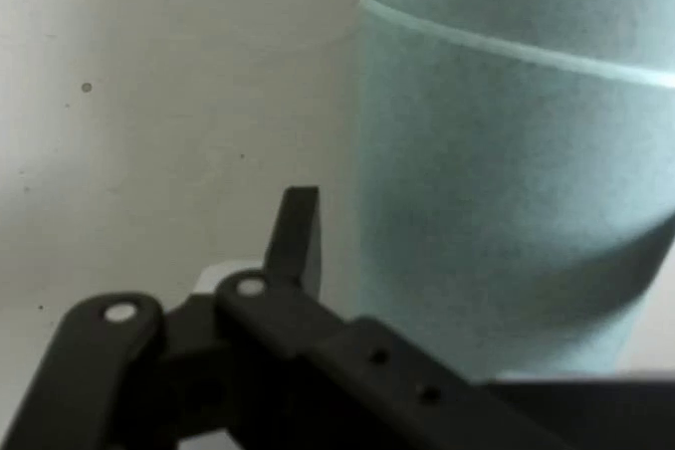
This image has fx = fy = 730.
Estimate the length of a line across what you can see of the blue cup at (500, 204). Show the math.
True size ~ 6.2 cm
Opposite edges: (360, 174), (670, 241)
Apparent size = sqrt((670 - 360)**2 + (241 - 174)**2) = 317 px
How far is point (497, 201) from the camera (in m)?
0.130
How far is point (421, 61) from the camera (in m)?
0.128
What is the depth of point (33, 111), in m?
0.192
